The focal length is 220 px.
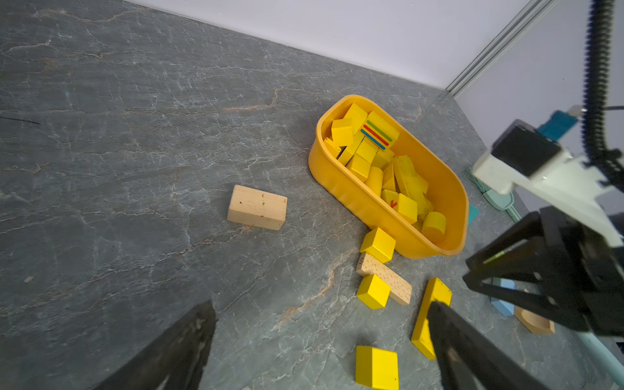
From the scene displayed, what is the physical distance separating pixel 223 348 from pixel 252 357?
0.027 metres

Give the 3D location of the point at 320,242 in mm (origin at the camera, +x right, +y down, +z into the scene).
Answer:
(7, 60, 280)

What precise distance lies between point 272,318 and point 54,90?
0.328 meters

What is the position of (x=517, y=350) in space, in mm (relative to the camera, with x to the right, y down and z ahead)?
(303, 221, 326)

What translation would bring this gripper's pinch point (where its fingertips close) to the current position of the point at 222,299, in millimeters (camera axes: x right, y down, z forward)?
(-89, 46, 116)

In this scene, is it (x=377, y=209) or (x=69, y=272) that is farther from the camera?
(x=377, y=209)

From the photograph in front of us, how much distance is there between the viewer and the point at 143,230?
211mm

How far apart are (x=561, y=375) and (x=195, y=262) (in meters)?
0.549

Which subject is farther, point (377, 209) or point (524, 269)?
point (377, 209)

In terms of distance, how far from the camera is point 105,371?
0.532ft

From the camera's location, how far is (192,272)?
0.212 m

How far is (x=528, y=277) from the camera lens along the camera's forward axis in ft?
0.528

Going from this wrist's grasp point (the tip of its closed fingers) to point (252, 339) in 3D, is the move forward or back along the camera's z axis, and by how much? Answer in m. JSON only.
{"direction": "forward", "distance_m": 0.111}

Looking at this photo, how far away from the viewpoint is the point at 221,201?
0.254 metres

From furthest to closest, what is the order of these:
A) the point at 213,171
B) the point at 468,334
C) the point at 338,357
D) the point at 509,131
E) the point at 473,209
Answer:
the point at 473,209, the point at 213,171, the point at 338,357, the point at 509,131, the point at 468,334

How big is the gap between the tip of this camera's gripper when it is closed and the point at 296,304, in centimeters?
15.4

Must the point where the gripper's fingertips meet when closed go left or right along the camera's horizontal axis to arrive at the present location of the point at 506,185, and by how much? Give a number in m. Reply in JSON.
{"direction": "right", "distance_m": 0.144}

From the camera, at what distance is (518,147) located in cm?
15.5

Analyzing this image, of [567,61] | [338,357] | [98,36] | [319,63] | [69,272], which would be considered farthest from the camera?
[567,61]

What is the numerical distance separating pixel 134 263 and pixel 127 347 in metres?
0.062

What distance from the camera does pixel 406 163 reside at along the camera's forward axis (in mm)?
351

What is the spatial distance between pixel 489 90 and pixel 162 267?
2.832 ft

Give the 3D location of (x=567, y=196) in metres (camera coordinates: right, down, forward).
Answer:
(0.167, 0.002, 0.144)

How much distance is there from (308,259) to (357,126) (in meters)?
0.204

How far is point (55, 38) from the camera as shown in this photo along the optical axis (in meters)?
0.265

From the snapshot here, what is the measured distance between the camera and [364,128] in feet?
1.155

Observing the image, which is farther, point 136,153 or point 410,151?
point 410,151
